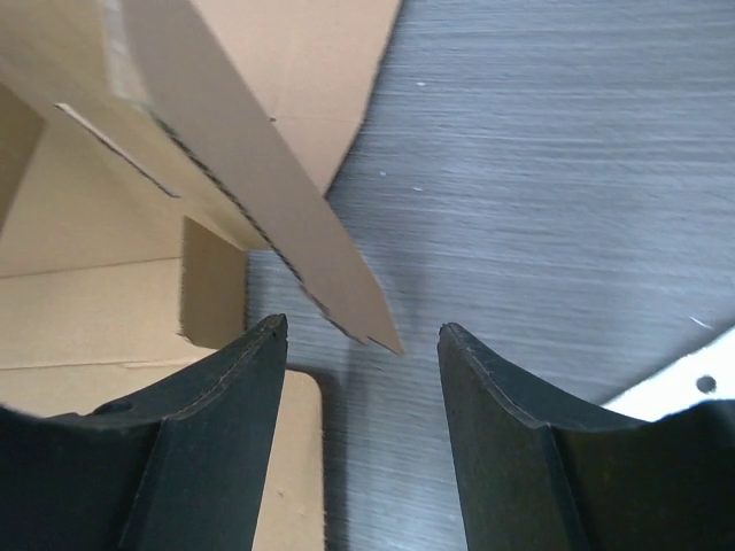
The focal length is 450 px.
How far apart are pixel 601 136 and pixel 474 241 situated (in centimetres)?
8.2

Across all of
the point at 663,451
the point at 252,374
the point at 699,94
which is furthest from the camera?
the point at 699,94

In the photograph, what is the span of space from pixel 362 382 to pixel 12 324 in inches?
8.77

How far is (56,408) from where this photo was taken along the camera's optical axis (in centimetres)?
25.1

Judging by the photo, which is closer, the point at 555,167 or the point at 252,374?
the point at 252,374

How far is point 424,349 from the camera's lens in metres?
0.217

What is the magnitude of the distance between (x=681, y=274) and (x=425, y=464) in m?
0.143

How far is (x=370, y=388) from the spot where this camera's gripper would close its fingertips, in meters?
0.078

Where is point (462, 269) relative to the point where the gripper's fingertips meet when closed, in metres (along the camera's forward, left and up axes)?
(0.073, -0.049, 0.021)

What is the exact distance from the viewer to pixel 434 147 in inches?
9.46

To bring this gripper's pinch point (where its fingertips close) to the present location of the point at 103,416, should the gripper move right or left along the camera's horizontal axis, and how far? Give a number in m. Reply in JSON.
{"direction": "left", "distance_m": 0.037}

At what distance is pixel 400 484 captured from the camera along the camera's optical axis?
205mm

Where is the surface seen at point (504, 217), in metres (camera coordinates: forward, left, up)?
(0.223, -0.067, 0.029)

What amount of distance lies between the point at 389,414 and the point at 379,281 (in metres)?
0.065

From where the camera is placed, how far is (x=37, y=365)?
0.261 meters

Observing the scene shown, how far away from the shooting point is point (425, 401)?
211mm

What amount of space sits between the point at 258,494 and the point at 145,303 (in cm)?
17.4

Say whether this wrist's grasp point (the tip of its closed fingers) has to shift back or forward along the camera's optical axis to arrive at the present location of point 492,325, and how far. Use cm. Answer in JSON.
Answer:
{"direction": "forward", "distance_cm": 6.3}

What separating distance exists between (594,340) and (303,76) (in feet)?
0.707

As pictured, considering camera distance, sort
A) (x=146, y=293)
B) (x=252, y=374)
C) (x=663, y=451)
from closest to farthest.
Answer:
(x=663, y=451), (x=252, y=374), (x=146, y=293)

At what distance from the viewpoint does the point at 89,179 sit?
0.557 ft

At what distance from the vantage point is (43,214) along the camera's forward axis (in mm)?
196

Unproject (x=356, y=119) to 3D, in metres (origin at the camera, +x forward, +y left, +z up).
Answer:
(0.253, 0.007, 0.087)

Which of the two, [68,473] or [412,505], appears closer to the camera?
[68,473]

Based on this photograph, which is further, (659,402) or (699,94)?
(699,94)

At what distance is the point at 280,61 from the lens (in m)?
0.275

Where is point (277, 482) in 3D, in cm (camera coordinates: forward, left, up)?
(21.7, 4.5, -10.1)
